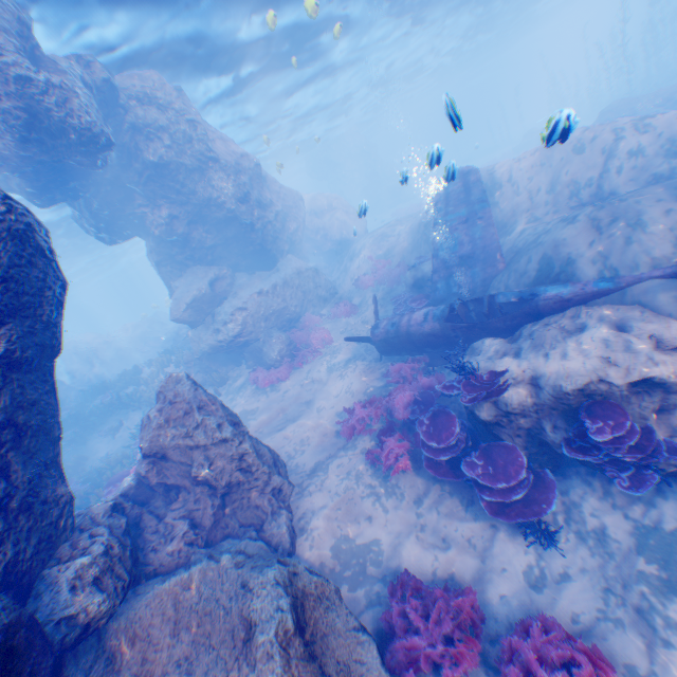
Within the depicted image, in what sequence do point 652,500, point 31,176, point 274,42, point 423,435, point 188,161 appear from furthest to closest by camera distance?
point 274,42 → point 188,161 → point 31,176 → point 423,435 → point 652,500

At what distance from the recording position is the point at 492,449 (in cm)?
692

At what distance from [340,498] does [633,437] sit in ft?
19.3

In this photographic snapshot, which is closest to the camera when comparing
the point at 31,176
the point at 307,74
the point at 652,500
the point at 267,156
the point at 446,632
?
the point at 446,632

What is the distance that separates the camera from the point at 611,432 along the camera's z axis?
548 cm

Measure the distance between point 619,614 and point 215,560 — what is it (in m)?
6.25

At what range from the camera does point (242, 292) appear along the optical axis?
16375 millimetres

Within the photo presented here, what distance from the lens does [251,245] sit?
1795 centimetres

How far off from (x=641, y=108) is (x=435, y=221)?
62.1 feet

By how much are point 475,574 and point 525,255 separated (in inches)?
317

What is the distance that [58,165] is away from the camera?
35.7ft

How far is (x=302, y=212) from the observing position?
22.9 meters

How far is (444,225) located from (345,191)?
4227cm

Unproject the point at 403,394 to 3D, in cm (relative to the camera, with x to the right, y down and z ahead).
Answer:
(185, 158, 961)

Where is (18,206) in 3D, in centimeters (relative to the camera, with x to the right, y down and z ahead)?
(-480, -198, 508)

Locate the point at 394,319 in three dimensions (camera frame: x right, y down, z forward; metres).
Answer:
(1.91, -0.64, 11.66)

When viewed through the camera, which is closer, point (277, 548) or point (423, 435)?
point (277, 548)

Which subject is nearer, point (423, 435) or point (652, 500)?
point (652, 500)

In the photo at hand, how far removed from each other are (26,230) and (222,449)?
5158mm

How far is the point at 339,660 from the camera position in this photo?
4.69 metres

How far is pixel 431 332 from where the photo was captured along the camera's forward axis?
10.4 m

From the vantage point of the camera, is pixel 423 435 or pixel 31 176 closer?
pixel 423 435

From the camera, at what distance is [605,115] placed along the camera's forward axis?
2133 centimetres
